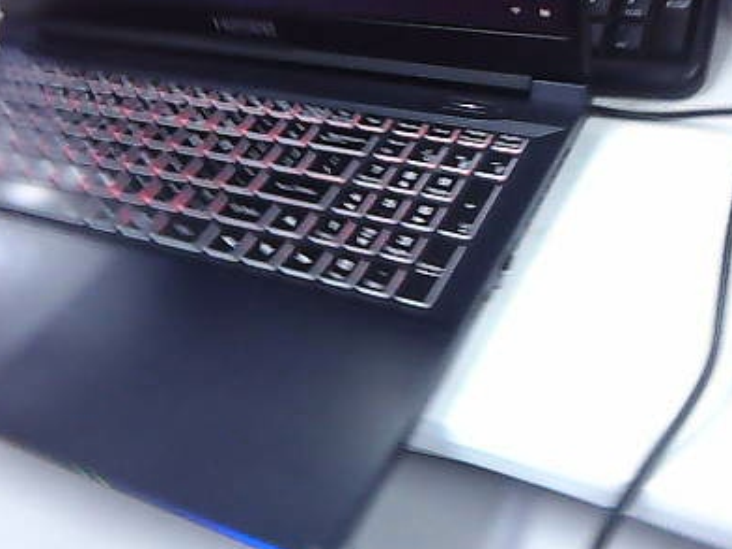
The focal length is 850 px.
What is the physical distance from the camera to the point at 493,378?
28.7cm

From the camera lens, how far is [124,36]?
47.5 centimetres

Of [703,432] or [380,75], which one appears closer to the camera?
[703,432]

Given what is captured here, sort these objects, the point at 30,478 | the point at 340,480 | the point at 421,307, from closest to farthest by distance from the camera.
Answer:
the point at 340,480 < the point at 421,307 < the point at 30,478

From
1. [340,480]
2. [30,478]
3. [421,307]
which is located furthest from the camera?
[30,478]

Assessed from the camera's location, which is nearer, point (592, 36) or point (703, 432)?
point (703, 432)

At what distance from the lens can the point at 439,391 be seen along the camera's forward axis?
286 millimetres

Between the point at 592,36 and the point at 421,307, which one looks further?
the point at 592,36

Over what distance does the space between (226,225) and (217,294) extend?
1.61 inches

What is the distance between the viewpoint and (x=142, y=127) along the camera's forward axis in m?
0.411

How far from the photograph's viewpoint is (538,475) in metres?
0.265

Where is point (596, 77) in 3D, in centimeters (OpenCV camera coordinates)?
(11.0, -9.4, 39.6)

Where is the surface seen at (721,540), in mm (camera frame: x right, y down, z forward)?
(102, 76, 243)

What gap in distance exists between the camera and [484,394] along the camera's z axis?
0.282 metres

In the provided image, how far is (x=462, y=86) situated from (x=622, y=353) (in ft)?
0.520

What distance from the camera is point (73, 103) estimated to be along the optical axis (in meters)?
0.442

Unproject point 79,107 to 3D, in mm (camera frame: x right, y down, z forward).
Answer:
(-146, -85, 438)

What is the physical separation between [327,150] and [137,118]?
0.359 ft

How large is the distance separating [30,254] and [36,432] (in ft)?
0.299

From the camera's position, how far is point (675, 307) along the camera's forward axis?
295 mm

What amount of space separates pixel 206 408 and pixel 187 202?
113mm

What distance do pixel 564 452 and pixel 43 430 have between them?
0.533 ft

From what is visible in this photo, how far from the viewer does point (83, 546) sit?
1.077 feet
